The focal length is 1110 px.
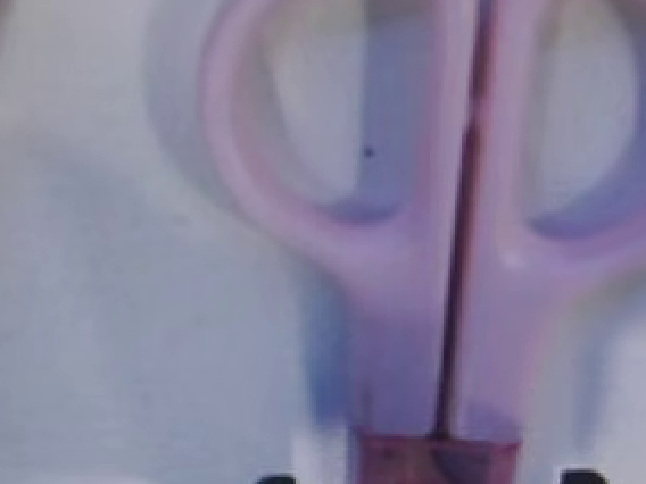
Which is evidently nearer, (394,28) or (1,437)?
(394,28)

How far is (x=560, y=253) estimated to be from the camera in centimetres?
11.7

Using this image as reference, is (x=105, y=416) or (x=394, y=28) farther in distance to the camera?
(x=105, y=416)

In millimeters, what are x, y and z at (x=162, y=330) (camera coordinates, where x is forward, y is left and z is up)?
(127, 18, -10)

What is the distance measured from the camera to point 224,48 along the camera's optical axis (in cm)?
11.1

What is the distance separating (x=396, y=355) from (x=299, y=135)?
0.085ft

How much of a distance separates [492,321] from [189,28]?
1.73 inches

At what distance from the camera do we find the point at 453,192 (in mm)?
115

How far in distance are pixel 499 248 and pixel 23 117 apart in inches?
2.00

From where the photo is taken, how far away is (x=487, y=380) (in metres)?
0.12

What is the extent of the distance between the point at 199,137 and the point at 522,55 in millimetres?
34

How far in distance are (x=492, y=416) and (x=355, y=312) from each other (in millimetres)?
19

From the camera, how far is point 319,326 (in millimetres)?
126

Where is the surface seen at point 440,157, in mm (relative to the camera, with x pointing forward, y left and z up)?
(114, -12, 9)

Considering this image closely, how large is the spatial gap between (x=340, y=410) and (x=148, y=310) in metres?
0.03

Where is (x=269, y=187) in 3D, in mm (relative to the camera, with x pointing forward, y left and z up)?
(117, 5, 6)

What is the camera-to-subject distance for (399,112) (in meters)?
0.12

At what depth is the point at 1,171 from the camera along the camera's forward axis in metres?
0.12

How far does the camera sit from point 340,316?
0.411 ft

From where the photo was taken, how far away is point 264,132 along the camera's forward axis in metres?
0.12
